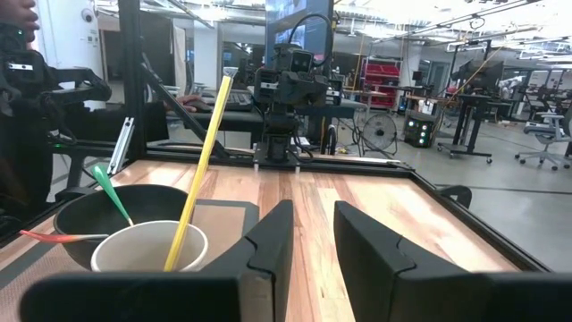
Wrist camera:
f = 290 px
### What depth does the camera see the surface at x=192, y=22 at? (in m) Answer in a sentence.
In this image, the depth of the surface at x=192, y=22 is roughly 4.79 m.

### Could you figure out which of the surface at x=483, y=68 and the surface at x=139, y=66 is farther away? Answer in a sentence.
Between the surface at x=483, y=68 and the surface at x=139, y=66, the greater distance from the camera belongs to the surface at x=483, y=68.

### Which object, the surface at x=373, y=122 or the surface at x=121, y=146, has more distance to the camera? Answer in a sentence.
For the surface at x=373, y=122 versus the surface at x=121, y=146, the deeper object is the surface at x=373, y=122.

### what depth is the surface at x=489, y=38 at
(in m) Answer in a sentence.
The surface at x=489, y=38 appears at a camera distance of 4.95 m.

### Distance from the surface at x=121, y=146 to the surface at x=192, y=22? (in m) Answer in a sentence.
From the surface at x=192, y=22 to the surface at x=121, y=146 it is 4.86 m.

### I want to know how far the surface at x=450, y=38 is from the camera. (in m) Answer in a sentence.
Measured from the camera, the surface at x=450, y=38 is 5.21 m away.

